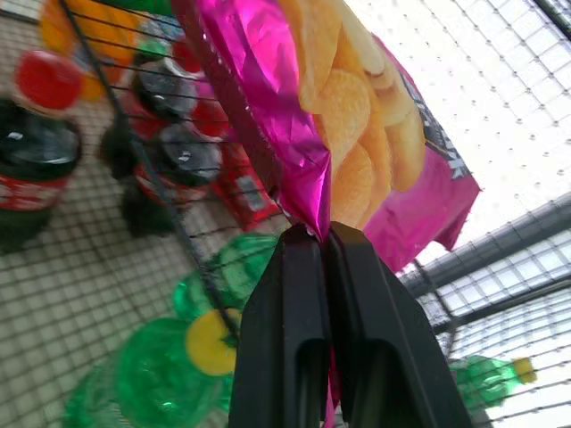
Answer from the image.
| the foil at (x=268, y=107) distance from lens | 0.10 m |
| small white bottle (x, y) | Not visible |
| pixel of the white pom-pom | Can't see any white pom-pom |
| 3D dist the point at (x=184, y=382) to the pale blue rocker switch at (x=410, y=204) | Pale blue rocker switch not visible |
